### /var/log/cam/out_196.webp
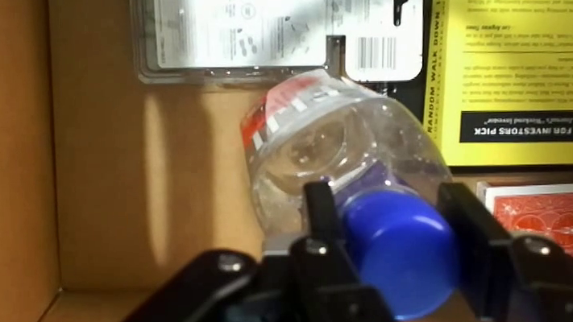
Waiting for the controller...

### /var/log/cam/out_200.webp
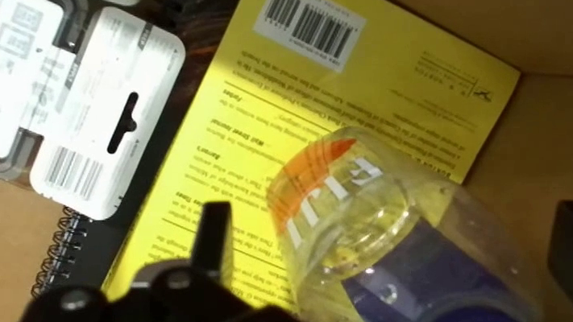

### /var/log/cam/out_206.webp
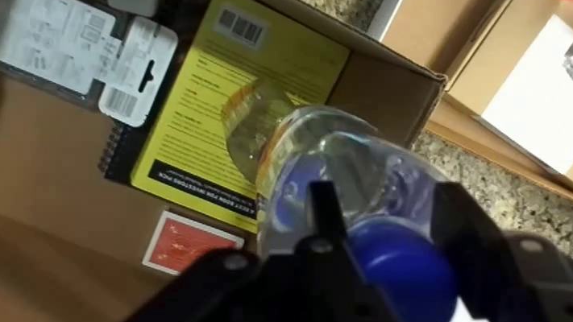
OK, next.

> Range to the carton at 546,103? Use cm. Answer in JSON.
{"result_cm": 63.5}
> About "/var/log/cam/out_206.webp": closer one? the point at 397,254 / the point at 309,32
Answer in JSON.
{"result": "point at 397,254"}
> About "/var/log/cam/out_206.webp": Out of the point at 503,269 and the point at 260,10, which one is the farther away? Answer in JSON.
{"result": "point at 260,10"}
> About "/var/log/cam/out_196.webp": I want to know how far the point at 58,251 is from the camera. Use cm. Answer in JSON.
{"result_cm": 39.2}
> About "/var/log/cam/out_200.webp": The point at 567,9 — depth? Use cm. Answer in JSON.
{"result_cm": 18.1}
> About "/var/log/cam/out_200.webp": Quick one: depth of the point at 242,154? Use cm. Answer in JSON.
{"result_cm": 28.2}
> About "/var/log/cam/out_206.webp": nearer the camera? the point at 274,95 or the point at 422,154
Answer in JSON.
{"result": "point at 274,95"}
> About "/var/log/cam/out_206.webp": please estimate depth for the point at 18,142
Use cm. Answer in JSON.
{"result_cm": 58.3}
